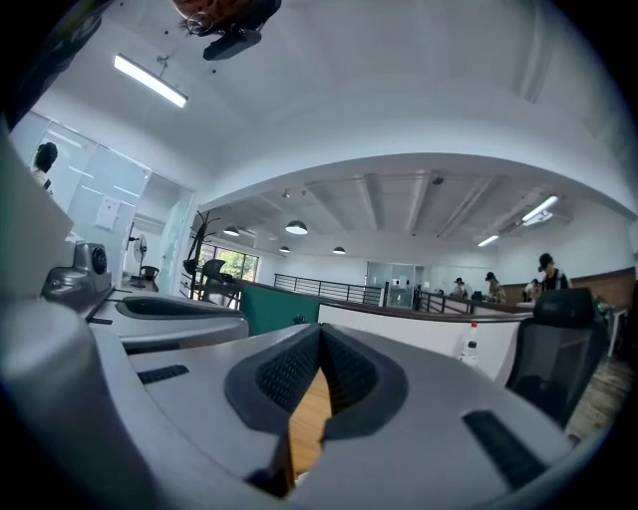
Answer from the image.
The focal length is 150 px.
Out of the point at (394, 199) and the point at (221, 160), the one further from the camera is the point at (394, 199).
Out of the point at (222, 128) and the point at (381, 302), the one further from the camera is the point at (381, 302).
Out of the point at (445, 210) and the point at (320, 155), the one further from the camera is the point at (445, 210).
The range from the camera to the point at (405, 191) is 11.2 feet.
